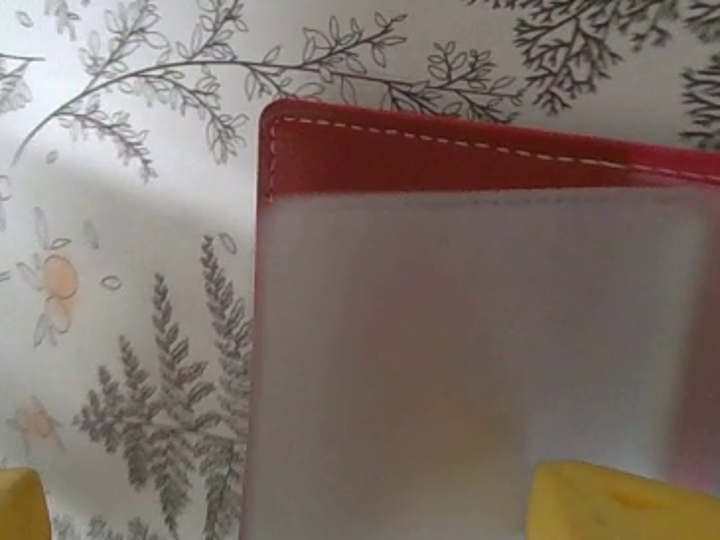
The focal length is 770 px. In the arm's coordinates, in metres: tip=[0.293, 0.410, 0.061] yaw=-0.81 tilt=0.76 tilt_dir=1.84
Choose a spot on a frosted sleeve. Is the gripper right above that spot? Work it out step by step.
Frosted sleeve: pixel (490, 406)
Going straight down, the gripper lands at: (393, 436)
Offset right in the image ≈ 0.013 m
Offset up in the image ≈ 0.007 m
Image right, in the arm's axes = (cos(yaw), sin(yaw)) = (cos(-0.81), sin(-0.81)) = (0.689, -0.724)
Image up, in the arm's axes = (-sin(yaw), cos(yaw)) = (0.724, 0.689)
Move = offset right · image right + offset up · image up = 0.013 · (0.689, -0.724) + 0.007 · (0.724, 0.689) = (0.014, -0.005) m
New position = tip + move = (0.293, 0.410) + (0.014, -0.005) = (0.307, 0.405) m
Length of the move = √(0.014² + (-0.005)²) = 0.015 m
Lined up (within 0.02 m)? 0.015 < 0.02, so yes
